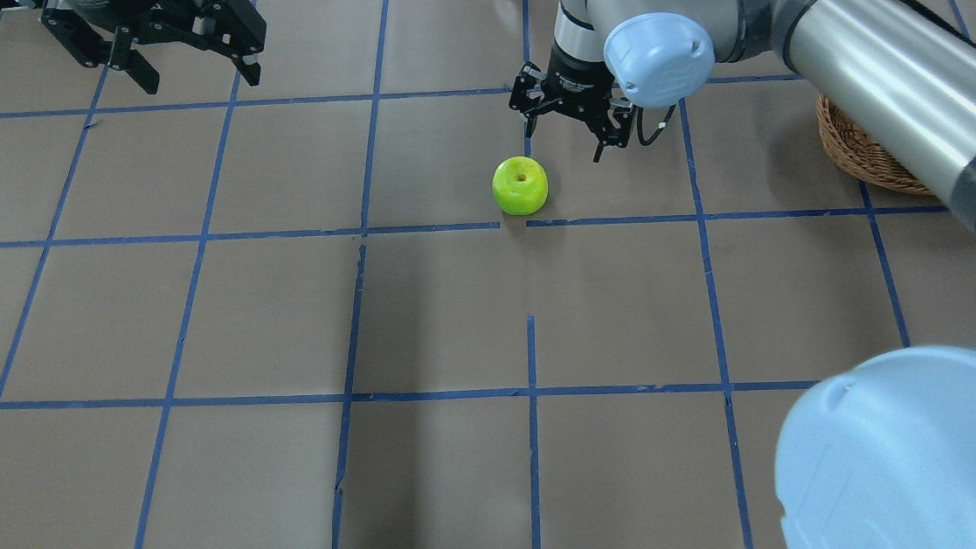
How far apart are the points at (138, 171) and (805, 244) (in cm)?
100.7
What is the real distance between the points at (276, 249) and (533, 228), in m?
0.378
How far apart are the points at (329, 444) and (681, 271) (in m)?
0.515
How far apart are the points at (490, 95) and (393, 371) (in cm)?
45.9
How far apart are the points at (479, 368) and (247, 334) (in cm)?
32.4
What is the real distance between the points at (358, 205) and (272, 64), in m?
0.330
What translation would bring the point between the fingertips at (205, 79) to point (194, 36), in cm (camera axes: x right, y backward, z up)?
2.9, 7.5, 1.4
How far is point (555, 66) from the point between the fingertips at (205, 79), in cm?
33.5
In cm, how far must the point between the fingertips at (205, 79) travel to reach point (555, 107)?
35.9
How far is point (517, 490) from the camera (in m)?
0.740
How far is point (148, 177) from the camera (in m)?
0.953
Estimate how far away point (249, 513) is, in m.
0.743
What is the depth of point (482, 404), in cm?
77.9
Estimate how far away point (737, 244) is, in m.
0.860
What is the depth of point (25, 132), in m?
1.003
